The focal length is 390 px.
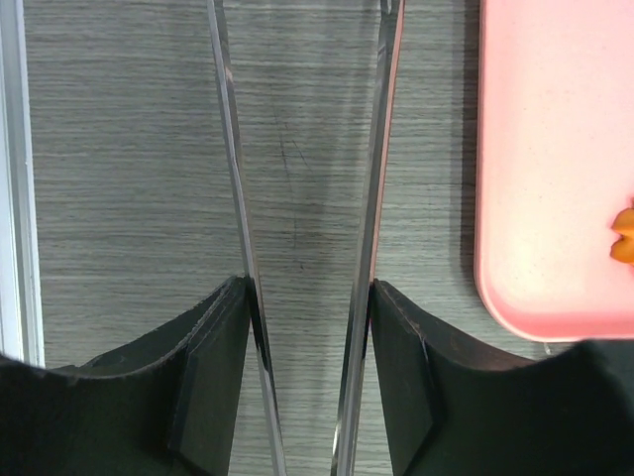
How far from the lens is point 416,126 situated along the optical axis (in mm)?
174

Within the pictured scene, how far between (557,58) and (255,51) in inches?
5.23

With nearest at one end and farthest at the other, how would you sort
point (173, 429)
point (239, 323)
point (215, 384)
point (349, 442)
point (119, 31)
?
point (173, 429)
point (215, 384)
point (239, 323)
point (119, 31)
point (349, 442)

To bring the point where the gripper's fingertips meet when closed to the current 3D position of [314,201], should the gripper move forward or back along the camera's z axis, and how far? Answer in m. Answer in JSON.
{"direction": "forward", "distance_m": 0.029}

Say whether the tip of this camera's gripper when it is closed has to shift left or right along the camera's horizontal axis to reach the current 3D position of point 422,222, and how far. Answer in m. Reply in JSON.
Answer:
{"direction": "right", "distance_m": 0.052}

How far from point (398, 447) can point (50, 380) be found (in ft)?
0.30

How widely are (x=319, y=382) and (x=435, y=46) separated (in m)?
0.16

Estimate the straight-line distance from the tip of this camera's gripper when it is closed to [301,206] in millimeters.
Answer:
44

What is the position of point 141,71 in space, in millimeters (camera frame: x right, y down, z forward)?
(-78, -74, 170)

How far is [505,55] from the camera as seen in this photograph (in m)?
0.17

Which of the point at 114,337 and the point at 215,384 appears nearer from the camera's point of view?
the point at 215,384

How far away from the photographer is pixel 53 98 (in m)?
0.17

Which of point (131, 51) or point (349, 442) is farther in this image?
point (349, 442)

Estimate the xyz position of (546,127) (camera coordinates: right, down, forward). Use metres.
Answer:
(0.103, -0.051, 0.173)

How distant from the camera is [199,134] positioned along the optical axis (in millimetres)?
174

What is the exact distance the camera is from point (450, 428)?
6.5cm

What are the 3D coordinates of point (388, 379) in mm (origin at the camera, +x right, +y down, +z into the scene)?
(21, 42, 116)

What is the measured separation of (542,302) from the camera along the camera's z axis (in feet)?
0.60

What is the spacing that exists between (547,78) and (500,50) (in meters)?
0.03

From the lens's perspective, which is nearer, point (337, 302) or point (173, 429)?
point (173, 429)

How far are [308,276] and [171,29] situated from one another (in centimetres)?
12.5

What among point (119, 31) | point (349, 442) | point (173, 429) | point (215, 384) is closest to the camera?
point (173, 429)

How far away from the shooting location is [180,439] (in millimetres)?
72

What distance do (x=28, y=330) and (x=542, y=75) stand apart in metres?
0.27

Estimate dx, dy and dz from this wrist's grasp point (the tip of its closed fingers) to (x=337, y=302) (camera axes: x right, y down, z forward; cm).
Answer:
(1.2, 1.1, 3.4)

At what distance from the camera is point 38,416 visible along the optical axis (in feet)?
0.13

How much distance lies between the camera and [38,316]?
18.3 centimetres
